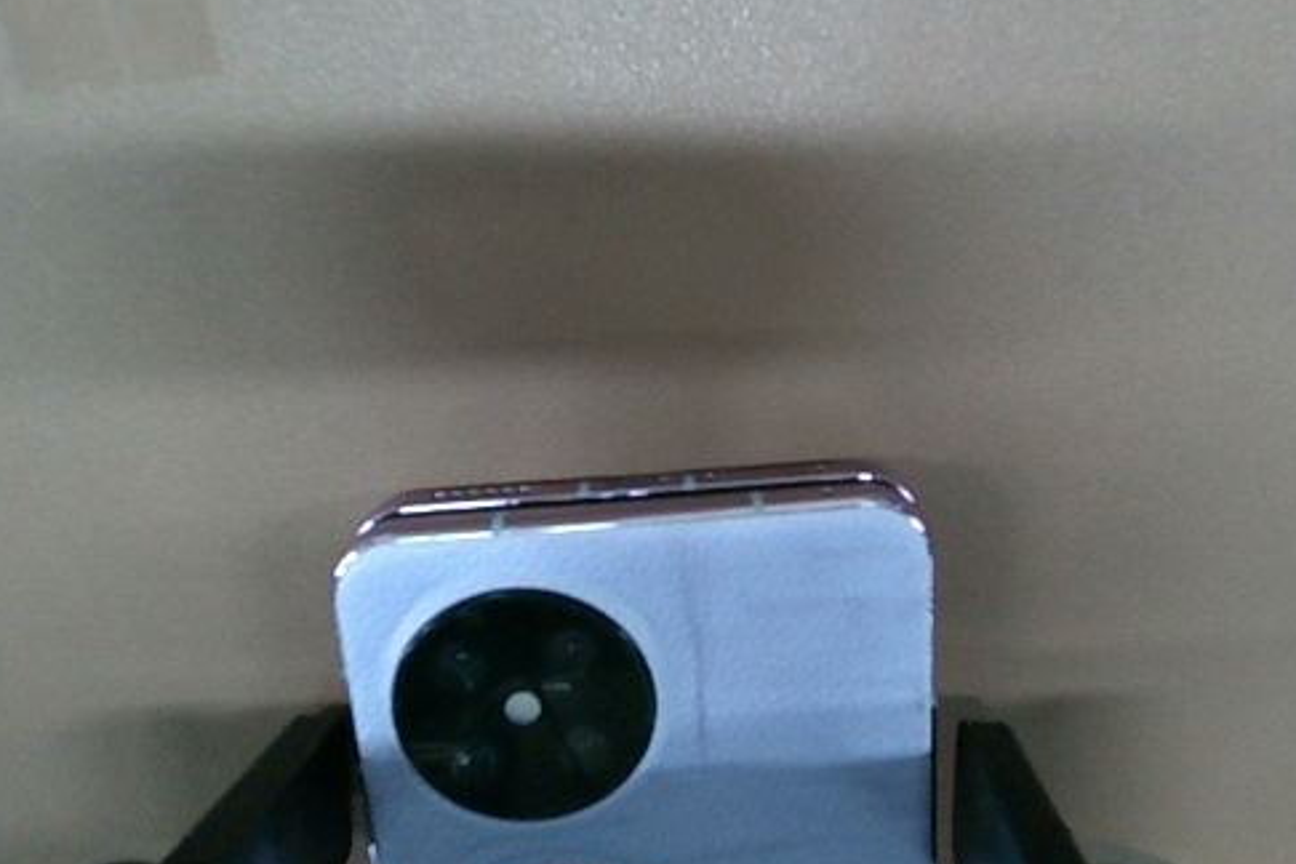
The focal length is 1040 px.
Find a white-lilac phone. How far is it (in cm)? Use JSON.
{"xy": [649, 732], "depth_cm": 13.0}
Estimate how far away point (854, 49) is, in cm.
12.6
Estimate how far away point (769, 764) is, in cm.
13.2
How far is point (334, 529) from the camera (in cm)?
13.6
